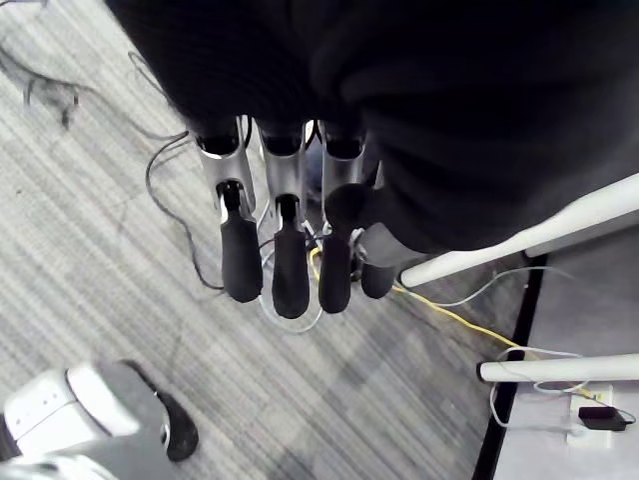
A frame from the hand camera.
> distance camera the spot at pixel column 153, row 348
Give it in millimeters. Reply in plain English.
The camera is separated from the spot at pixel column 153, row 348 by 543 mm.
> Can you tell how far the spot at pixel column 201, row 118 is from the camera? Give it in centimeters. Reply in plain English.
From where the picture was taken, the spot at pixel column 201, row 118 is about 8.5 cm away.
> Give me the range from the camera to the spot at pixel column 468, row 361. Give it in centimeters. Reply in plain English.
Looking through the camera, the spot at pixel column 468, row 361 is about 88.3 cm away.
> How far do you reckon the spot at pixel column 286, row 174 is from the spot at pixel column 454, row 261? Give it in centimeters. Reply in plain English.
The spot at pixel column 454, row 261 lies at a distance from the spot at pixel column 286, row 174 of about 72.7 cm.
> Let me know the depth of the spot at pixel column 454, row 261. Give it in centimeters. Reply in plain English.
The distance between the lens and the spot at pixel column 454, row 261 is 76.6 cm.
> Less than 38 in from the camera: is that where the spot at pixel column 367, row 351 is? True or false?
true
